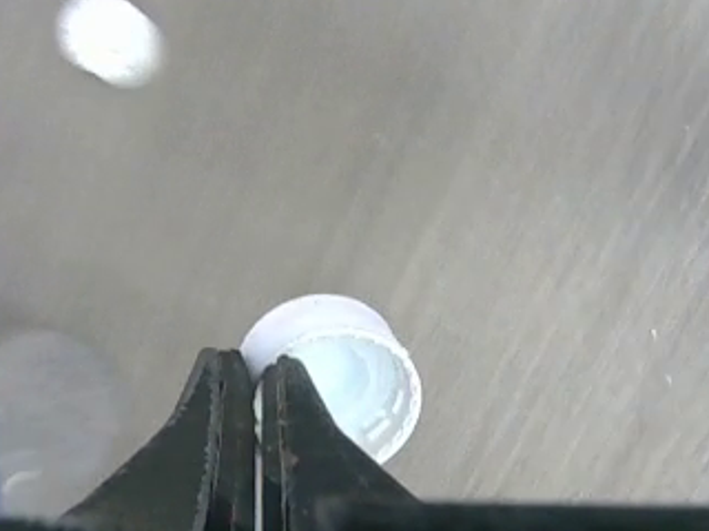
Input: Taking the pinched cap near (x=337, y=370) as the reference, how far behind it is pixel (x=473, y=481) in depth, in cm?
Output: 20.2 centimeters
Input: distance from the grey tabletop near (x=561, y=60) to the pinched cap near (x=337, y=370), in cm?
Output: 21.5 centimeters
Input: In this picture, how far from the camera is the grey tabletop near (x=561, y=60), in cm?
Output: 32.8 centimeters
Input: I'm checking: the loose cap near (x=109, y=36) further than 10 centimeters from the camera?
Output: yes
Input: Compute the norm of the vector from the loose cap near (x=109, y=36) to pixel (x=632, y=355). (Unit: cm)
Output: 23.7 centimeters
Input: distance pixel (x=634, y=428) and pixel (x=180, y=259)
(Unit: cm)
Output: 19.0 centimeters
